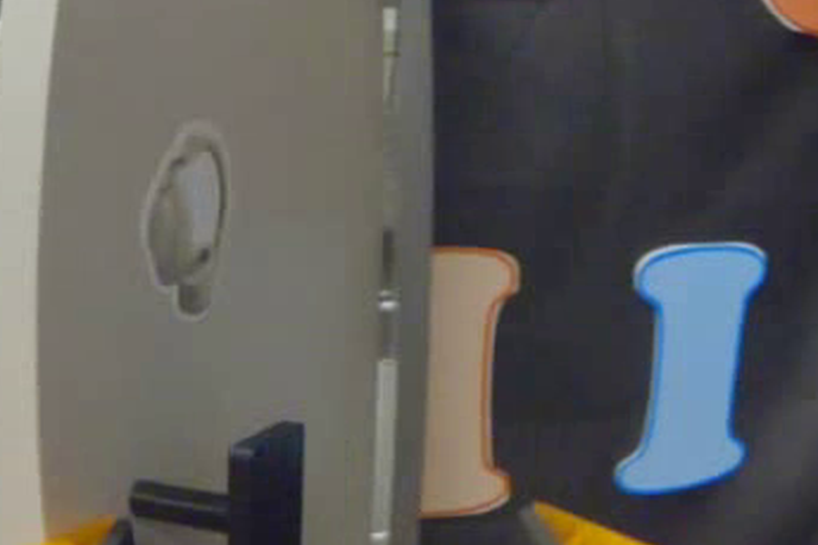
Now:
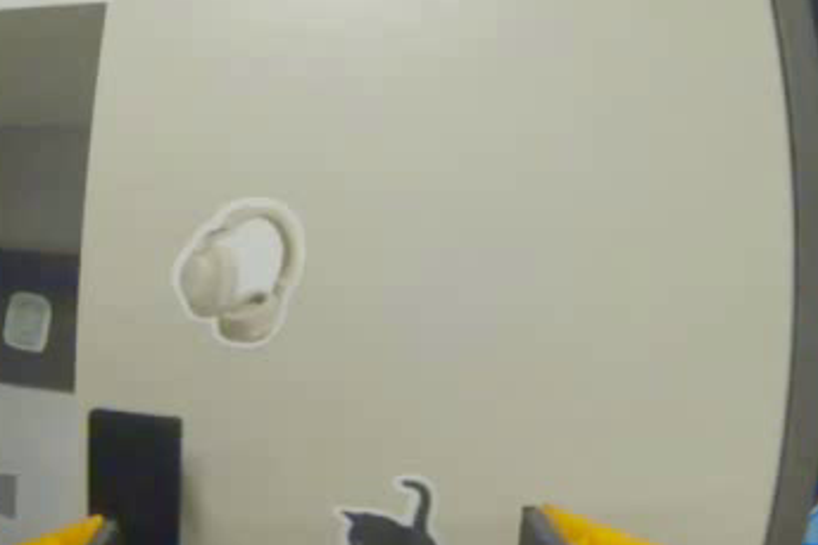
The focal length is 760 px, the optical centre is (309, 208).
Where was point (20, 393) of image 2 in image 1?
out of view
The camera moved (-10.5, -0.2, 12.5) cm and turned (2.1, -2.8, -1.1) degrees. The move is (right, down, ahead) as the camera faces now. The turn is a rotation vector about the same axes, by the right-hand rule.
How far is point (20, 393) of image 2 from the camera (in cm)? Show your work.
In image 1: out of view, so can't triangulate
Estimated depth: about 55.3 cm
